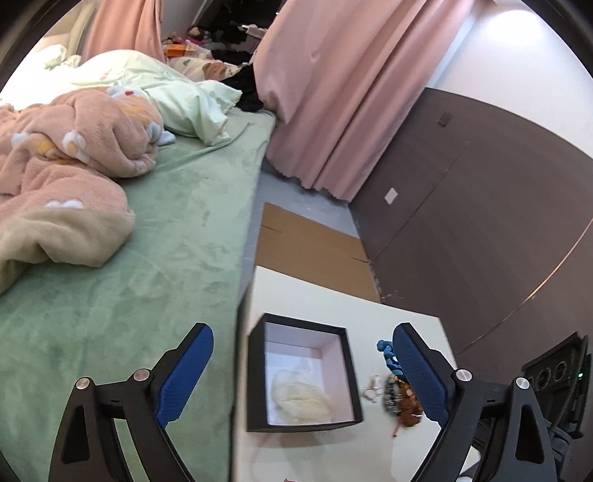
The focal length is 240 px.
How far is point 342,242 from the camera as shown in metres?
1.41

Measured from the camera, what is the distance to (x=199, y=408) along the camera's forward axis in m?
0.17

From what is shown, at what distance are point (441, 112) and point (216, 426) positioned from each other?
1620 mm

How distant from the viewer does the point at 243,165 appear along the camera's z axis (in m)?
0.60

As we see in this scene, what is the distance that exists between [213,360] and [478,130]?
1.31m

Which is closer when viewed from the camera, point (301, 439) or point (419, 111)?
point (301, 439)

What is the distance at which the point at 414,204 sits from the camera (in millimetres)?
1145

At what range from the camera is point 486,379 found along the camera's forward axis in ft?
1.57

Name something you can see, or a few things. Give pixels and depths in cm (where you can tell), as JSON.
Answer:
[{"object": "green sheet", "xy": [145, 279], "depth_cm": 24.4}, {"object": "white table", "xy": [300, 299], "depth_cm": 34.1}, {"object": "pink blanket", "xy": [60, 163]}, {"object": "black open box", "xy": [257, 380], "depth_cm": 18.0}, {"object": "dark wall panel", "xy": [493, 221], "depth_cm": 67.2}]

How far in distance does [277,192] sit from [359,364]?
1342 millimetres

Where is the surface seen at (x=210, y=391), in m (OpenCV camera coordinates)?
(-0.087, 0.148, 0.191)

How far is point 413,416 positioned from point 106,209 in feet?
1.58

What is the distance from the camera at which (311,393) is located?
0.23 m

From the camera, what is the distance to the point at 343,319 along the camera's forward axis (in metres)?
0.35

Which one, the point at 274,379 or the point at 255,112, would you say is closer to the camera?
the point at 274,379

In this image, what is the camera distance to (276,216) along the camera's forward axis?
1.30 metres

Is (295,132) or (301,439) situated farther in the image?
(295,132)

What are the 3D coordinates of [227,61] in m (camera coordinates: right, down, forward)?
(-0.484, -1.267, 1.265)
